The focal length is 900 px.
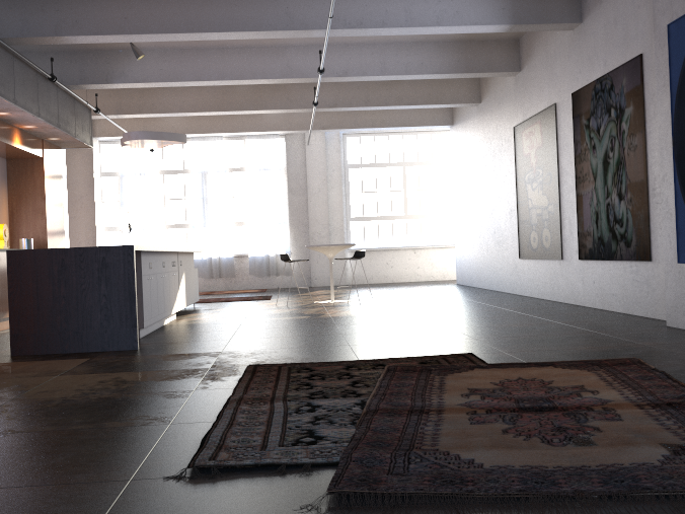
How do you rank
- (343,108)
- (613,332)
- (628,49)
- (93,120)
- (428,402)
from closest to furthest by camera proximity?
(428,402)
(613,332)
(628,49)
(343,108)
(93,120)

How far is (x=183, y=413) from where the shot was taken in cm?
474

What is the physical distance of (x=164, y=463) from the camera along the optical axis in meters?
3.58

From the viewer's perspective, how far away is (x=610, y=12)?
9902 mm

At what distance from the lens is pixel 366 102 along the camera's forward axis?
16.5m

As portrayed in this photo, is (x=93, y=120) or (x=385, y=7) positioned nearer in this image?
(x=385, y=7)

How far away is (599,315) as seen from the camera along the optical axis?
31.8ft

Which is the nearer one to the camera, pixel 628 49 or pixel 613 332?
pixel 613 332

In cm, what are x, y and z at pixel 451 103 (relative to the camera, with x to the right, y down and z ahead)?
(202, -284, 1661)

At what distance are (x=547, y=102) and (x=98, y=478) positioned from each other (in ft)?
33.5

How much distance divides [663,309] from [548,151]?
413 cm

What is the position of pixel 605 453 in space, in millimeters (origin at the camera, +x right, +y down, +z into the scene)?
(960, 717, 3266)

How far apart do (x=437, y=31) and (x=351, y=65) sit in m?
2.81

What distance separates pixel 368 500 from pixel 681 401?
2.01 meters

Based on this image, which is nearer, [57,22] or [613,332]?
[613,332]

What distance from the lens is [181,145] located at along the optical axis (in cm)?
2200

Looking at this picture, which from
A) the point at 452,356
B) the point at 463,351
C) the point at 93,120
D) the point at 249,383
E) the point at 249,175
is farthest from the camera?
the point at 249,175

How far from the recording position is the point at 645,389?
4.64m

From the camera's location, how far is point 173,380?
19.8 ft

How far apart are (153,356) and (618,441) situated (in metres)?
4.95

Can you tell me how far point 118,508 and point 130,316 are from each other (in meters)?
5.43

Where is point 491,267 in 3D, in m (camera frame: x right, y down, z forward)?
(2.73, 0.18, 16.33)

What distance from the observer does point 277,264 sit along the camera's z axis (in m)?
21.9
